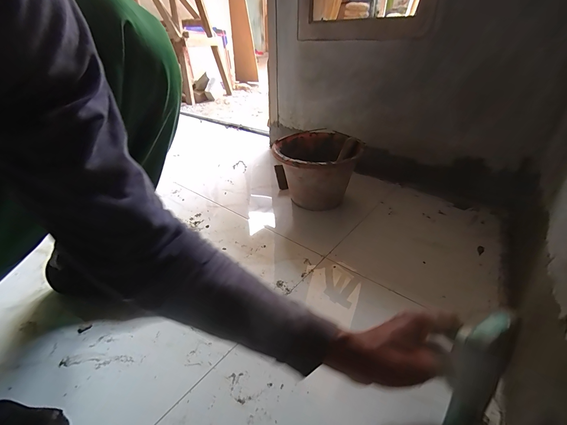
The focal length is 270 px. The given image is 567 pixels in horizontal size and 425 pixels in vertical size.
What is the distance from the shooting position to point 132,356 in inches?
16.06

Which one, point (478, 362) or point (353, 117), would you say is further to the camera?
point (353, 117)

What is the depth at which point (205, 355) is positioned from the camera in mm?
410

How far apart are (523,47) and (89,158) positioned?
95.5cm

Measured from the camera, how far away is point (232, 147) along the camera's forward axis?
150.3 centimetres

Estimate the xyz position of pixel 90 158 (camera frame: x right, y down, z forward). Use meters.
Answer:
(-0.150, -0.042, 0.209)

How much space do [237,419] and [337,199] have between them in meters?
0.547

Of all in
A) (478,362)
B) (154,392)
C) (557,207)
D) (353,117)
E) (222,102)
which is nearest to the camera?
(478,362)

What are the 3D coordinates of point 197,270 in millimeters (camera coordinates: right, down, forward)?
(-93, 62, 290)

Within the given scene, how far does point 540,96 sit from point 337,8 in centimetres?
84.5

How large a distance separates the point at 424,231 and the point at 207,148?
1.254 m

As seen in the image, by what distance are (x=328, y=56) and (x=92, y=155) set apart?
0.940 metres

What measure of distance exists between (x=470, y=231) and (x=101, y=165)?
824mm

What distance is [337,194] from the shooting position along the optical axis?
742 millimetres

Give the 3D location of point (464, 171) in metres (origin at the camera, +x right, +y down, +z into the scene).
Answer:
(0.579, -0.133, 0.861)

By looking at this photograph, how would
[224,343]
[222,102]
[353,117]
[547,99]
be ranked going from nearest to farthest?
[224,343] → [547,99] → [353,117] → [222,102]

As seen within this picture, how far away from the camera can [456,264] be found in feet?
1.977

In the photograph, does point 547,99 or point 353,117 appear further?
point 353,117

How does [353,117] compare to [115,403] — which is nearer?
[115,403]

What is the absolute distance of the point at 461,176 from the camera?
87.4 cm

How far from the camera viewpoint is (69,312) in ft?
1.595

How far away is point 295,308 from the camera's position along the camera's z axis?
0.308m

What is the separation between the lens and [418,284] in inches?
21.79
